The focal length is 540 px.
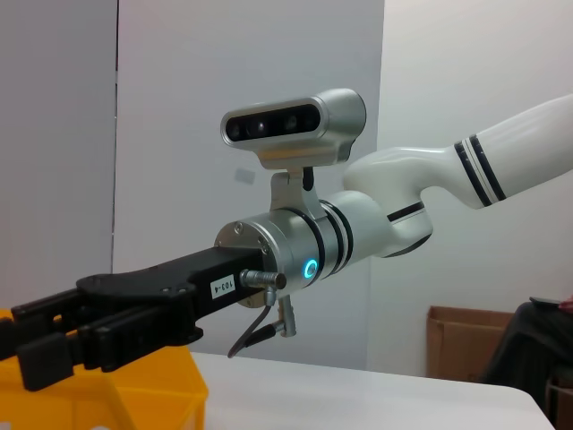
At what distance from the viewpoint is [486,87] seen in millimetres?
2359

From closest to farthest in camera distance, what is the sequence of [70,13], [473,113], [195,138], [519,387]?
[70,13] < [195,138] < [519,387] < [473,113]

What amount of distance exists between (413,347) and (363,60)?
2.097m

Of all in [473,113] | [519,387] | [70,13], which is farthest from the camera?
[473,113]

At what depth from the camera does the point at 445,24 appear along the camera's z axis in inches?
91.99

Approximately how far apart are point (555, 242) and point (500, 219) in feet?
0.899

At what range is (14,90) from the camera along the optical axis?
23.78 inches

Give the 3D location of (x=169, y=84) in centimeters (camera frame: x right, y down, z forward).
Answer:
(-16.8, -20.2, 83.1)

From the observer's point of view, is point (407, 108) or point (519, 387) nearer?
point (519, 387)

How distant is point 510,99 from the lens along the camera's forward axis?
93.00 inches

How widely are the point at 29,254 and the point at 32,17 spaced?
0.273 meters

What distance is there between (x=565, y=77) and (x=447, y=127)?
0.527 m

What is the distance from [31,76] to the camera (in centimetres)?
63.1

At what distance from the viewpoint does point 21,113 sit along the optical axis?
24.20 inches

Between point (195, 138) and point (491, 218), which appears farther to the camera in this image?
point (491, 218)

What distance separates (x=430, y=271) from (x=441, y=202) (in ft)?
1.104

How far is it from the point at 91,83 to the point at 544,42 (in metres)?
2.150

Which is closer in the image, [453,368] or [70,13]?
[70,13]

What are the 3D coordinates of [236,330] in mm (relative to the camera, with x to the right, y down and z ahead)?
(-68, 175, 846)

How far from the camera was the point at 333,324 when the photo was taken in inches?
32.93

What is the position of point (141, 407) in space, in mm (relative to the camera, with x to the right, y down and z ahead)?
(-125, 170, 492)

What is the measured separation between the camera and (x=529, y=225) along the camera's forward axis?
8.448ft

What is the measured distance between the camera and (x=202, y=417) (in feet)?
1.587
